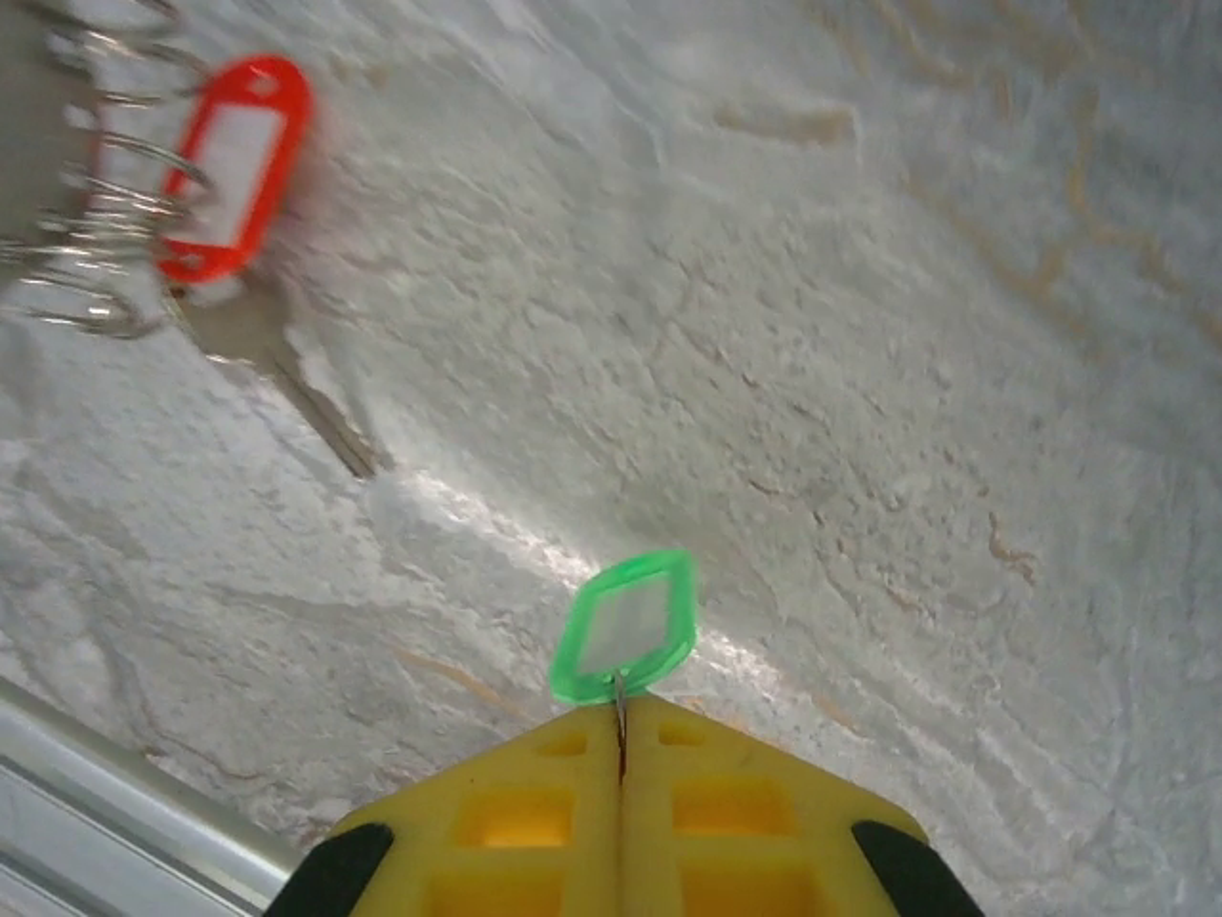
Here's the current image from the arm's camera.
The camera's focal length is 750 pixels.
**Question:** What's the overall length of the red key at (231, 144)?
**Answer:** 4.8 centimetres

